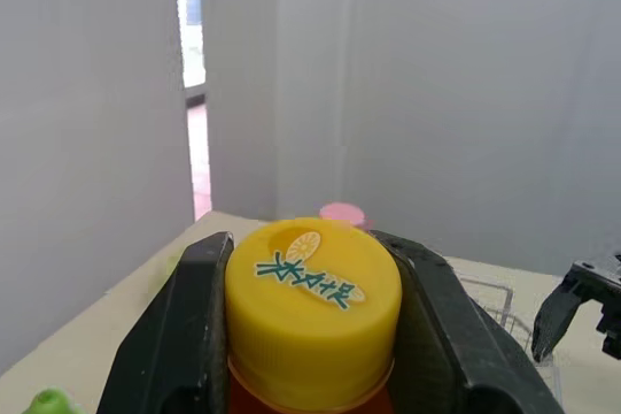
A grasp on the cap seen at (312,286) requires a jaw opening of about 0.028 meters.
